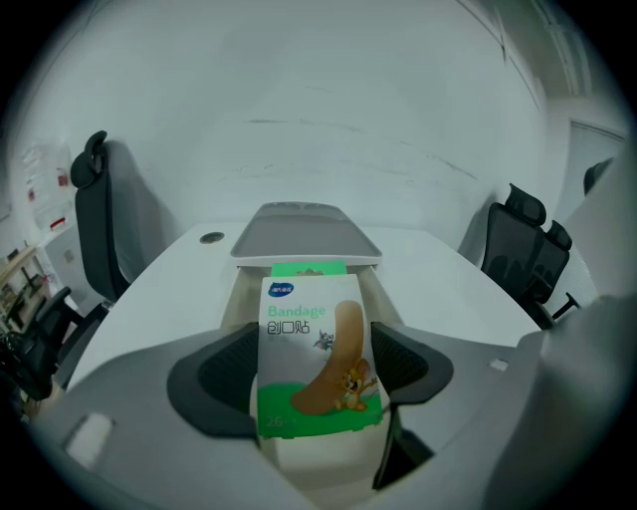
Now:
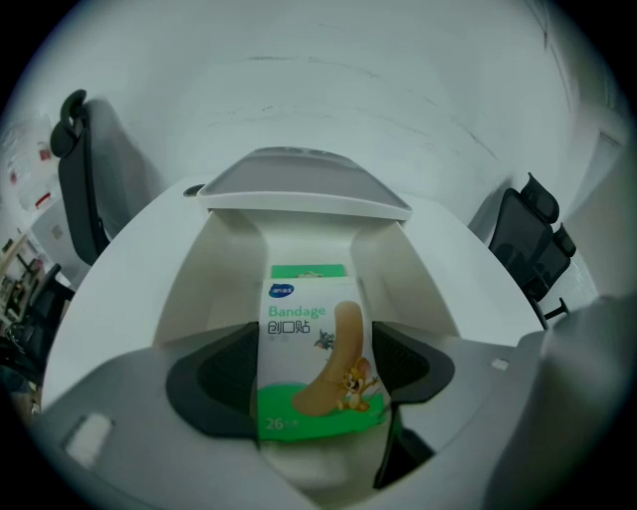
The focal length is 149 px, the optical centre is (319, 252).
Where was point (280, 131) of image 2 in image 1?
[279, 186]
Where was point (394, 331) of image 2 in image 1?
on the gripper
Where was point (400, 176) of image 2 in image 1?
[386, 213]
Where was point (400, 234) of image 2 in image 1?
[374, 276]
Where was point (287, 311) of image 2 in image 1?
moved
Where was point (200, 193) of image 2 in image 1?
[228, 253]
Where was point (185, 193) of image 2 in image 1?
[201, 240]
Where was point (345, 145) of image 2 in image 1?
[335, 194]
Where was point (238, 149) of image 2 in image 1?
[244, 201]
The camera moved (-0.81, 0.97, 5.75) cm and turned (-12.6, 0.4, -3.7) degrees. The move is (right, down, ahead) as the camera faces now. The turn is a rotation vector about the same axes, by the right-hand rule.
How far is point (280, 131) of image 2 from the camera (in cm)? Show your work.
Same point in image 1: (279, 186)
Lens distortion: too large to triangulate
Depth by eye ~ 32.0 cm
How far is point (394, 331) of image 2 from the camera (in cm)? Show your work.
Same point in image 1: it moves with the camera, so can't triangulate
Depth by eye ~ 8.0 cm
